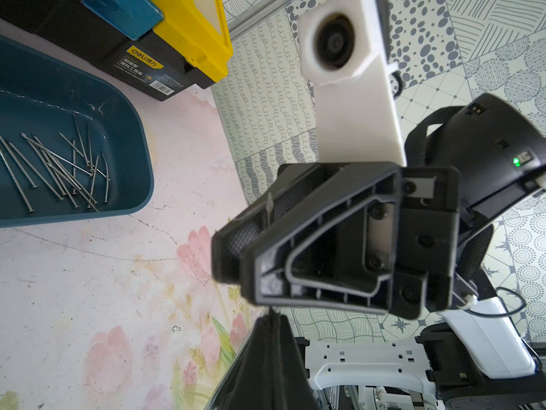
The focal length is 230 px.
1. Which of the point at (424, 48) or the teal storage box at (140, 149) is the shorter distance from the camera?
The teal storage box at (140, 149) is the nearer one.
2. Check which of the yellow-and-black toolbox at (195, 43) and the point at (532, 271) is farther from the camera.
The point at (532, 271), I'd say.
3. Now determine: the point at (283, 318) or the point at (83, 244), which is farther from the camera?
That's the point at (83, 244).
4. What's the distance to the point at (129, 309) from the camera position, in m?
0.315m, roughly.
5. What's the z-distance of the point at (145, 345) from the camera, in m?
The depth is 0.323m.
